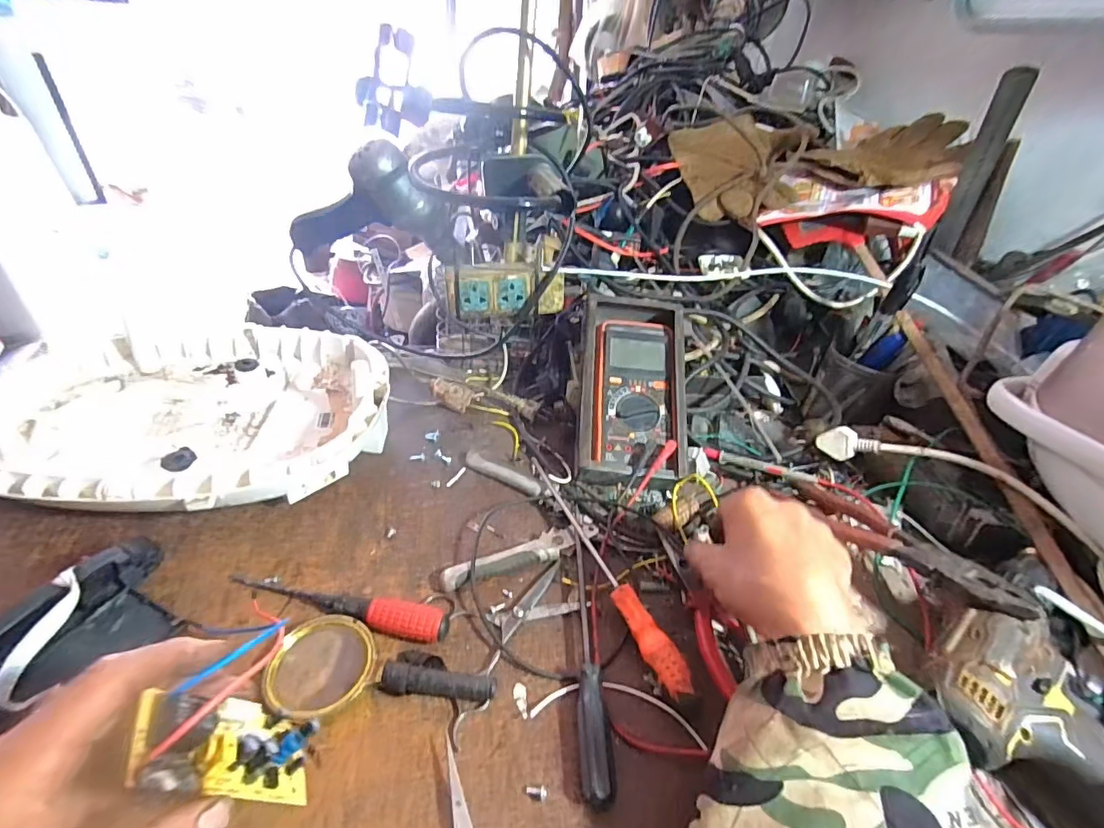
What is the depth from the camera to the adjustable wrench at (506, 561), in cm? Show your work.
Edges: (437, 588), (575, 537)
Real size parallel to the image plane ≈ 12.6 cm
Apparent size = √((575 − 437)² + (588 − 537)²) = 147 px
Focal length ≈ 510 px
Depth = focal length × real size ÷ apparent size = 510 × 12.6 ÷ 147 = 43.7 cm
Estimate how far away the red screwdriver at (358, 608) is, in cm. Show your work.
Edges: (231, 580), (448, 618)
Real size parallel to the image plane ≈ 16.4 cm
Apparent size = √((448 − 231)² + (618 − 580)²) = 220 px
Depth = focal length × real size ÷ apparent size = 510 × 16.4 ÷ 220 = 38.0 cm
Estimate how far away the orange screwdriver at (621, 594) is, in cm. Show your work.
Edges: (537, 467), (694, 695)
Real size parallel to the image plane ≈ 23.4 cm
Apparent size = √((694 − 537)² + (695 − 467)²) = 277 px
Depth = focal length × real size ÷ apparent size = 510 × 23.4 ÷ 277 = 43.1 cm
